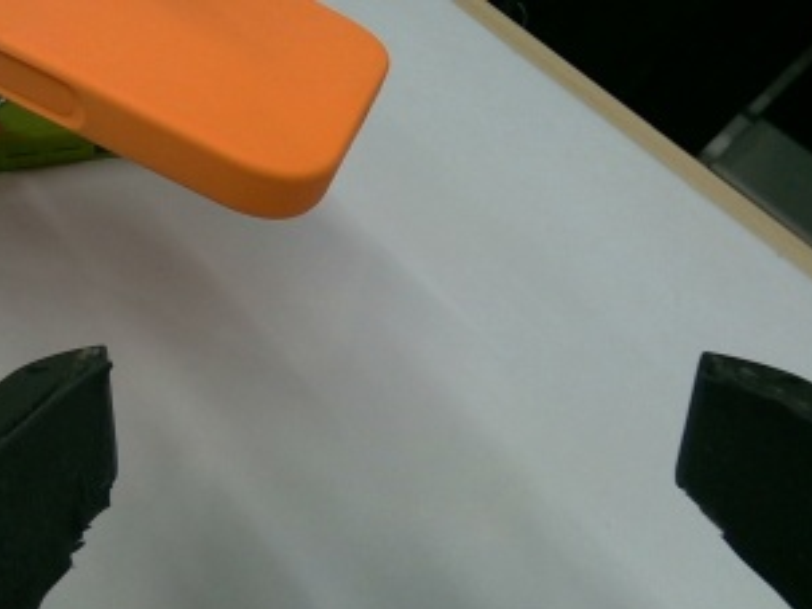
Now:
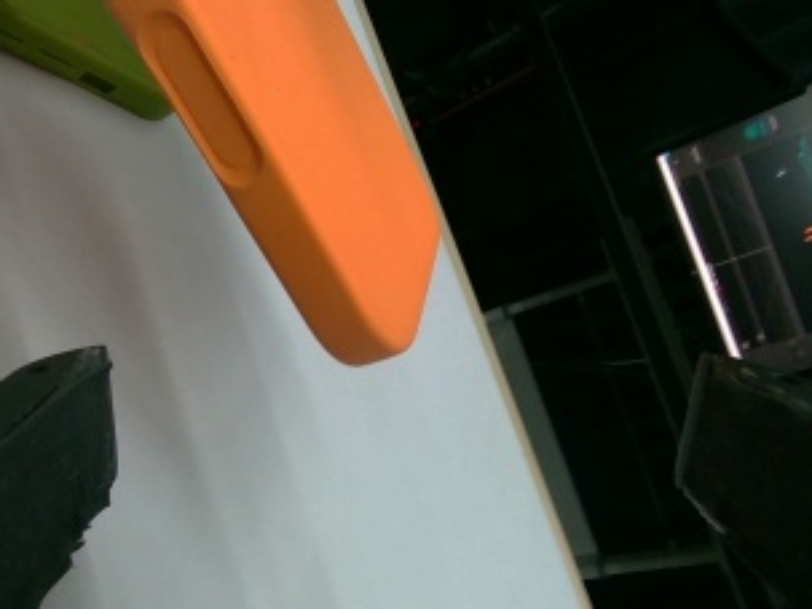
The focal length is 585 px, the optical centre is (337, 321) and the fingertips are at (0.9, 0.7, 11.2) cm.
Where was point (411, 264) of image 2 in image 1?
[327, 97]
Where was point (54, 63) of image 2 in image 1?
[68, 153]
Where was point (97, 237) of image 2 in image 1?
[165, 259]
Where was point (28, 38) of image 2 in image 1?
[38, 148]
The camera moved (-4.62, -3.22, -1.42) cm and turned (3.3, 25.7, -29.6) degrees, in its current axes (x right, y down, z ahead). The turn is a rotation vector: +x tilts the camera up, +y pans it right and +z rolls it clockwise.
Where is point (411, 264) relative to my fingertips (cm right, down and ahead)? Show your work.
Same point in image 1: (327, 97)
Lens distortion: small
Corrected for the turn = (327, 97) rotated by (-3.3, -25.7, 29.6) degrees = (176, 77)
Disparity in x = 176 − 411 = -235 px
Pixels from centre = 176 − 337 = -161 px
Depth = (focal length × move right − pixels from centre × move ahead) ÷ disparity = (585 × (-4.62) − (-161) × (-1.42)) ÷ (-235) = (-2702.7 − 228.62) ÷ (-235) = -2931.32 ÷ (-235) = 12.5 cm
Right of the camera = (x − centre x) × depth ÷ focal length = (411 − 337) × 12.5 ÷ 585 = 1.6 cm
Down from the camera = (y − centre y) × depth ÷ focal length = (264 − 321) × 12.5 ÷ 585 = -1.2 cm
Offset = (right, down, depth) − fingertips = (1.6, -1.2, 12.5) − (0.9, 0.7, 11.2) = (0.7, -1.9, 1.3) cm
Would closing now pinch that exact spot? no
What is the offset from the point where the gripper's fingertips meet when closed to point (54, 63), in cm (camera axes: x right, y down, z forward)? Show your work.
Same point in image 1: (68, 153)
Lens distortion: small
Corrected for the turn = (68, 153) rotated by (-3.3, -25.7, 29.6) degrees = (-161, -87)
Disparity in x = -161 − 54 = -215 px
Pixels from centre = -161 − 337 = -498 px
Depth = (focal length × move right − pixels from centre × move ahead) ÷ disparity = (585 × (-4.62) − (-498) × (-1.42)) ÷ (-215) = (-2702.7 − 707.16) ÷ (-215) = -3409.86 ÷ (-215) = 15.9 cm
Right of the camera = (x − centre x) × depth ÷ focal length = (54 − 337) × 15.9 ÷ 585 = -7.7 cm
Down from the camera = (y − centre y) × depth ÷ focal length = (63 − 321) × 15.9 ÷ 585 = -7.0 cm
Offset = (right, down, depth) − fingertips = (-7.7, -7.0, 15.9) − (0.9, 0.7, 11.2) = (-8.6, -7.7, 4.7) cm
Would closing now pinch that exact spot? no
